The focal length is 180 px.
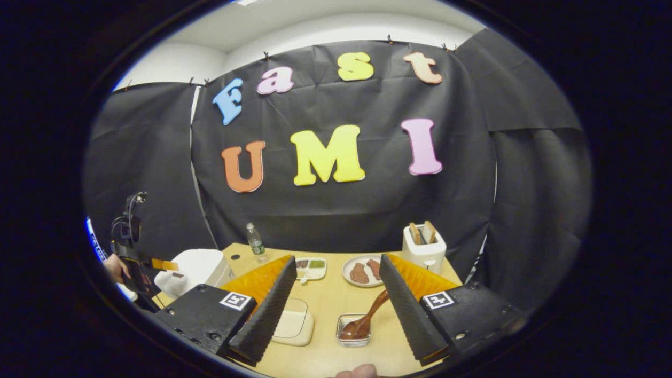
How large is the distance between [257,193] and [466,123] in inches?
49.00

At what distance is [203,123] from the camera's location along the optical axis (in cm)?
78.1

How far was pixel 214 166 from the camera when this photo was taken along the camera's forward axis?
84.5 centimetres

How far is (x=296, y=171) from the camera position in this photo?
84.9cm

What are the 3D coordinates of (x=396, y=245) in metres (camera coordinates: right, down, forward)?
(0.311, 0.327, 0.796)

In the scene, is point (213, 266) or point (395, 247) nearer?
point (213, 266)

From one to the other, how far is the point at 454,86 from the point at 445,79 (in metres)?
0.07

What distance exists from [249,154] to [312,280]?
796 mm

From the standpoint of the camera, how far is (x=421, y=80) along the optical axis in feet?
2.25

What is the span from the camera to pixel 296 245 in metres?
0.88

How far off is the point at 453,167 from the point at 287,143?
0.86 m

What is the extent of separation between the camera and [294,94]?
2.643 ft

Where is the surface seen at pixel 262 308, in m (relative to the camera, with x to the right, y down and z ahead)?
(-0.038, 0.071, 0.062)

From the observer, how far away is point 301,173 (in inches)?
33.45

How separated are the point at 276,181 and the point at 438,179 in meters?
0.82

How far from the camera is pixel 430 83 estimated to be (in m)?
0.68

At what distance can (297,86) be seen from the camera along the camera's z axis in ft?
2.62

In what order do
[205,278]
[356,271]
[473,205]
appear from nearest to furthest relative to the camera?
[205,278] → [356,271] → [473,205]

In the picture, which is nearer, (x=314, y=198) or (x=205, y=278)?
(x=205, y=278)

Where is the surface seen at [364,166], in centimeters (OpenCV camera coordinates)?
(13.5, -12.1, 79.5)

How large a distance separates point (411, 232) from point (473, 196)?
494 mm

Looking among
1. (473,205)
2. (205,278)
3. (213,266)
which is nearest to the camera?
(205,278)
